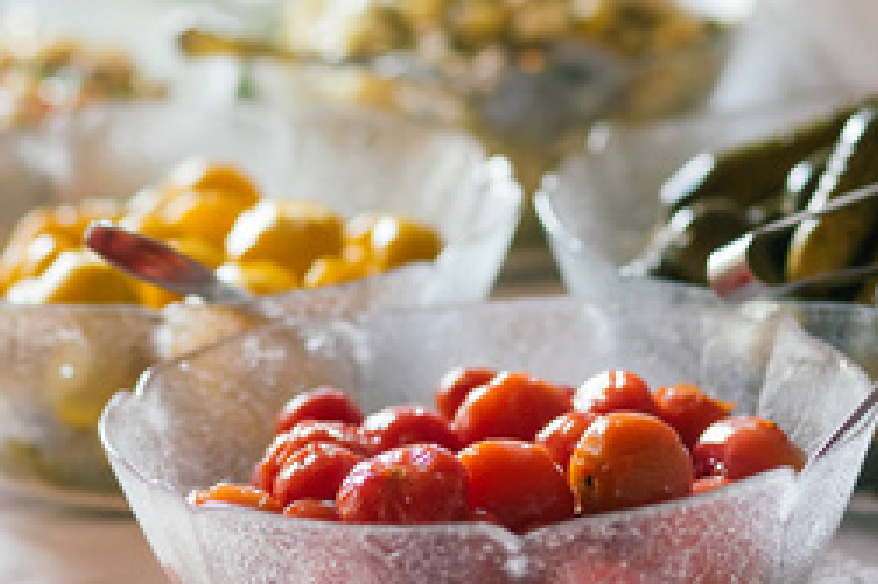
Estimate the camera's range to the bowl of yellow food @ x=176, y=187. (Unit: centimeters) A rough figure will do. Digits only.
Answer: 120
